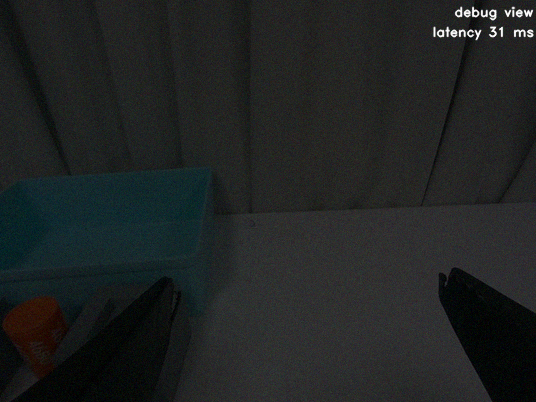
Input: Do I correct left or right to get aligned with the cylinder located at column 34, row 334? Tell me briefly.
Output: Easy: left.
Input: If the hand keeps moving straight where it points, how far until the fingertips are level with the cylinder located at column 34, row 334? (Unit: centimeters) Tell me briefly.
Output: 13.3 cm along the approach axis.
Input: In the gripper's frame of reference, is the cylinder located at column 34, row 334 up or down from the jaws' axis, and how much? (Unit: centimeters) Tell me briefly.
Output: Shift 19.4 cm down to line up.
